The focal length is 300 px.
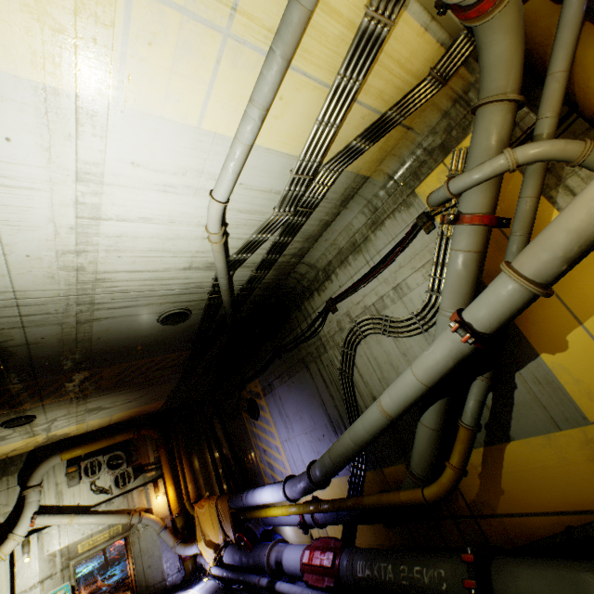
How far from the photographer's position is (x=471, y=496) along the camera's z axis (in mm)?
5348

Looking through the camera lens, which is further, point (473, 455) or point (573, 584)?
point (473, 455)

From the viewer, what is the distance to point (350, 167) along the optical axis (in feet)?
18.0

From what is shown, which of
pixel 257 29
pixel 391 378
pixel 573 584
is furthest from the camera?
pixel 391 378

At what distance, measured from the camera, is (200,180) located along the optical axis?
4.42 metres

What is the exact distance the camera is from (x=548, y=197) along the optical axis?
13.8ft

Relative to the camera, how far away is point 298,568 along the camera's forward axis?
24.7 feet

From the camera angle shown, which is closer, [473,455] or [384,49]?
[384,49]

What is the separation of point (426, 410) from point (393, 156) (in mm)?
4685

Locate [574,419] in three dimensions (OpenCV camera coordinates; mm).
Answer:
(3908, 1729, 4176)

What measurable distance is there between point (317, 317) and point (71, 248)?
542 cm

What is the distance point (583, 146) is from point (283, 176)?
3940 mm

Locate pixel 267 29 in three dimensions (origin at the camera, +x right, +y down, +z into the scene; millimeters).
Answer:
(-309, -2833, 3143)

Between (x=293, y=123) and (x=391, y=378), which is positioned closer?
(x=293, y=123)

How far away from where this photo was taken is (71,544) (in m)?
11.6

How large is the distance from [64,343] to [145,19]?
261 inches

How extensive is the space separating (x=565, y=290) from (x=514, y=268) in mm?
1266

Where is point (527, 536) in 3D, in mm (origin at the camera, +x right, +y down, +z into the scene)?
(3670, 3818, 4727)

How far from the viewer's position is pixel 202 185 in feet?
14.8

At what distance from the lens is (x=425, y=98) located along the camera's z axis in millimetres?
4680

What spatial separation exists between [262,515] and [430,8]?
12.0 metres

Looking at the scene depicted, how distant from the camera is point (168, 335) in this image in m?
8.46

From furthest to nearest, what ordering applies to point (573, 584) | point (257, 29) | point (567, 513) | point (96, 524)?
point (96, 524)
point (567, 513)
point (573, 584)
point (257, 29)
